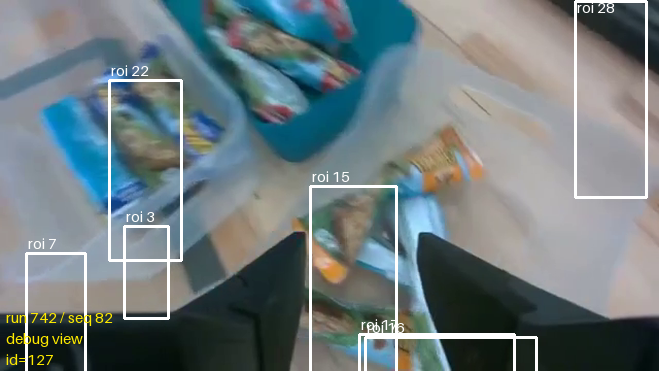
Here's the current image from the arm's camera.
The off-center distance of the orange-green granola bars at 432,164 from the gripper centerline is 2.1 inches right.
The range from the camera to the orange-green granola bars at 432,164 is 8.2 inches.
